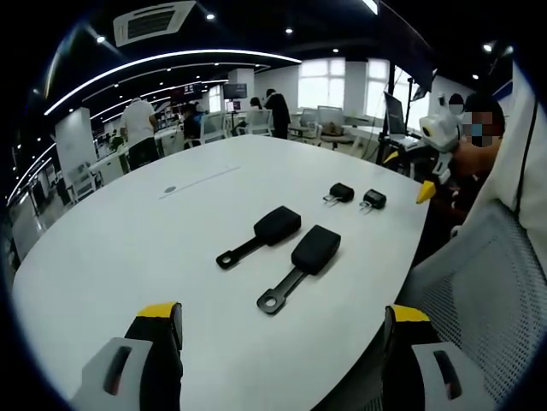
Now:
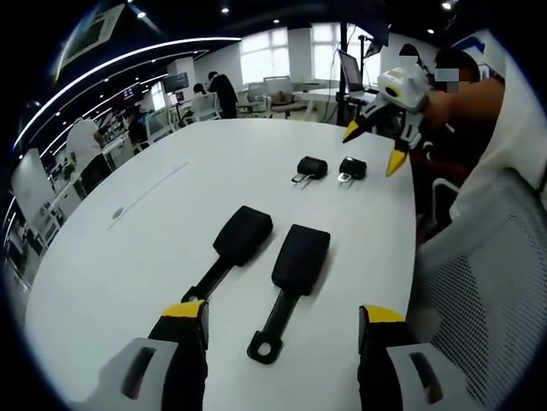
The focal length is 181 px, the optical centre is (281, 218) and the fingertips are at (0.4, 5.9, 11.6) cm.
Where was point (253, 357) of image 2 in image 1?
[260, 306]
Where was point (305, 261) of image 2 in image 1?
[319, 249]
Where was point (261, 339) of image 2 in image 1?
[271, 295]
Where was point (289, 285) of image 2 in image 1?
[301, 265]
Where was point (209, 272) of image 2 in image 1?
[245, 245]
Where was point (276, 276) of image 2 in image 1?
[294, 256]
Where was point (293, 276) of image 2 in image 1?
[306, 259]
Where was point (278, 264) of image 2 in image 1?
[297, 248]
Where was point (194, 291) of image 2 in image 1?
[230, 254]
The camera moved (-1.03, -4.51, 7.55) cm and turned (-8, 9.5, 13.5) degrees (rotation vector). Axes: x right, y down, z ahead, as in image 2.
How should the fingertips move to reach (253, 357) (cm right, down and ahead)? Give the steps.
Match in image 1: (260, 306)
Lens distortion: too large to triangulate
Depth ≈ 13.3 cm
Right of the camera ≈ -2.7 cm
Down from the camera ≈ 13.2 cm
From the fingertips = (right, down, depth) − fingertips = (-2.7, 13.2, 13.3) − (0.4, 5.9, 11.6) = (-3.1, 7.3, 1.7) cm
Between the fingers? no
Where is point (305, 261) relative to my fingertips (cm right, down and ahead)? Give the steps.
Match in image 1: (319, 249)
Lens distortion: small
Without the rotation = (319, 249) rotated by (8, -9.5, -13.5) degrees = (291, 217)
Shift in y = 217 − 261 = -44 px
Pixels from centre = 217 − 218 = -1 px
Depth = (focal length × move down − pixels from centre × move ahead) / shift = (181 × (-4.51) − (-1) × 7.55) / (-44) = (-816.31 − (-7.55)) / (-44) = -808.76 / (-44) = 18.4 cm
Right of the camera = (x − centre x) × depth / focal length = (305 − 281) × 18.4 / 181 = 2.4 cm
Down from the camera = (y − centre y) × depth / focal length = (261 − 218) × 18.4 / 181 = 4.4 cm
From the fingertips = (right, down, depth) − fingertips = (2.4, 4.4, 18.4) − (0.4, 5.9, 11.6) = (2.0, -1.5, 6.8) cm
Between the fingers? no
